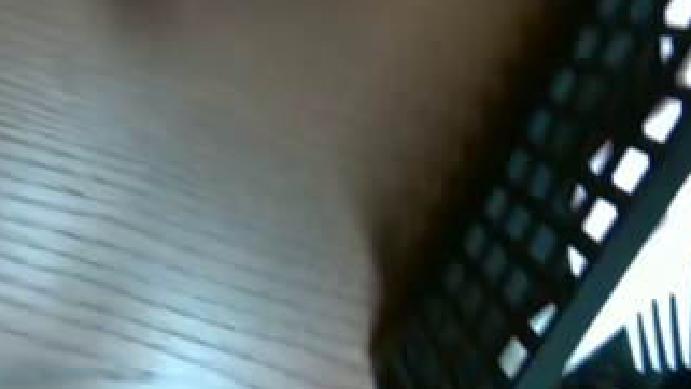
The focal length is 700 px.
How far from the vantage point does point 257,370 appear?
23.3cm

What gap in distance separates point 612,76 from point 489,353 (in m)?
0.073

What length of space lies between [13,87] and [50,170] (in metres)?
0.026

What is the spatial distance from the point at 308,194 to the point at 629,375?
0.425ft

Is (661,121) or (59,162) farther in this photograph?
(59,162)

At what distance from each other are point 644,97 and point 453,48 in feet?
0.210

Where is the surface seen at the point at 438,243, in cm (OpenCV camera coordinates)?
(2.8, 1.6, 23.1)

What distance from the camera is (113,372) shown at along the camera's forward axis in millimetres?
221

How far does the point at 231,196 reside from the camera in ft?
0.687

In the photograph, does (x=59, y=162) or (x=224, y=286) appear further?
(x=224, y=286)

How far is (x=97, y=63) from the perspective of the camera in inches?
7.33

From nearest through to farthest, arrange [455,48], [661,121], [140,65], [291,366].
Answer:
1. [661,121]
2. [140,65]
3. [455,48]
4. [291,366]

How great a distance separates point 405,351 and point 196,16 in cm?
11.7

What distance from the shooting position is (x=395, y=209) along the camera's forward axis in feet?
0.733

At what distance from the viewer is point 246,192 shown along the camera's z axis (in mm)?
210

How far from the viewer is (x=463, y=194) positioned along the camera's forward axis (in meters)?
0.227

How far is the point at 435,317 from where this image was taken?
0.211m

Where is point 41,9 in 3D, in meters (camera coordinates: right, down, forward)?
(-0.082, -0.050, 0.178)

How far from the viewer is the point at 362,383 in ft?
0.800

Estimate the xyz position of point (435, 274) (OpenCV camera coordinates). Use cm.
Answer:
(2.7, 2.5, 22.5)

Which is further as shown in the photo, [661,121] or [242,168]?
[242,168]

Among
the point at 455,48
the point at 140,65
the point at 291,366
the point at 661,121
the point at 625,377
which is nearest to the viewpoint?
the point at 661,121
